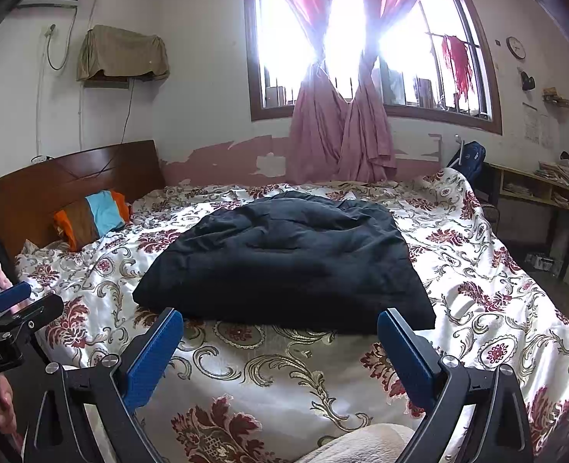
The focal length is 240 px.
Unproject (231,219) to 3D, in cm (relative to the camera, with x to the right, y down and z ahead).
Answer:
(-10.8, -2.6, 48.0)

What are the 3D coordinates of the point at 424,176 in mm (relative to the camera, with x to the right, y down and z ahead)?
(803, -322, 1169)

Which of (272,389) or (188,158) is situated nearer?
(272,389)

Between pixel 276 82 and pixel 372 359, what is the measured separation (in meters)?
1.652

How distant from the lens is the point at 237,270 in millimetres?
347

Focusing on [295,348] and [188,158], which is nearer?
[295,348]

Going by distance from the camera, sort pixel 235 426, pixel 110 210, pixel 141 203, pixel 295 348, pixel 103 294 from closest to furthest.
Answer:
pixel 235 426, pixel 295 348, pixel 103 294, pixel 110 210, pixel 141 203

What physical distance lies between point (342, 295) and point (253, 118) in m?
1.474

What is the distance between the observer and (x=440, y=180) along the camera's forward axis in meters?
1.052

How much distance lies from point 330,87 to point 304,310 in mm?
1385

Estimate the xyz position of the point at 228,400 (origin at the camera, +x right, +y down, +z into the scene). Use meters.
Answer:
(-0.066, 0.202, 0.226)

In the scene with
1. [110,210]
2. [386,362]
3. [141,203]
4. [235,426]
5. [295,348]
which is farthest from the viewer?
[141,203]

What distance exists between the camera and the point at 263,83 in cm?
139.6

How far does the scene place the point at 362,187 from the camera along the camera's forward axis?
1.195 meters

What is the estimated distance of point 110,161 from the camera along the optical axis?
122.2 cm

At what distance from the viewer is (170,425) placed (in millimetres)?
216

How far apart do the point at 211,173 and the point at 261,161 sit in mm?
412

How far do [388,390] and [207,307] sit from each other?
0.965ft

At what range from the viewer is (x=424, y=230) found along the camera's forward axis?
78.8 centimetres

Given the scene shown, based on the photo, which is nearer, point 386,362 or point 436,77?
point 386,362

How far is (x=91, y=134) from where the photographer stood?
1100 millimetres

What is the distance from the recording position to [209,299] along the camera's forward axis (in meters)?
0.350

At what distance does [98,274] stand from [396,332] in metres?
0.662
